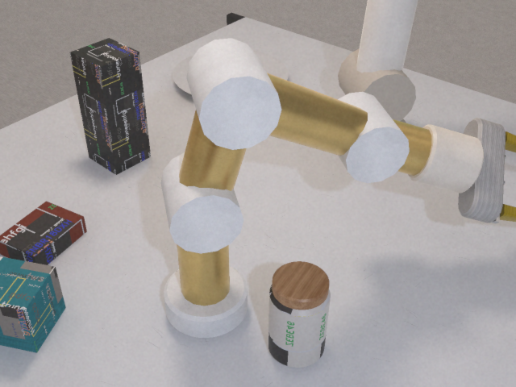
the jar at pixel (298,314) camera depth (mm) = 630
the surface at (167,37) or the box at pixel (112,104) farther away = surface at (167,37)
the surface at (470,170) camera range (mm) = 717
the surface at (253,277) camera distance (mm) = 796
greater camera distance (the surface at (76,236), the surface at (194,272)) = surface at (76,236)
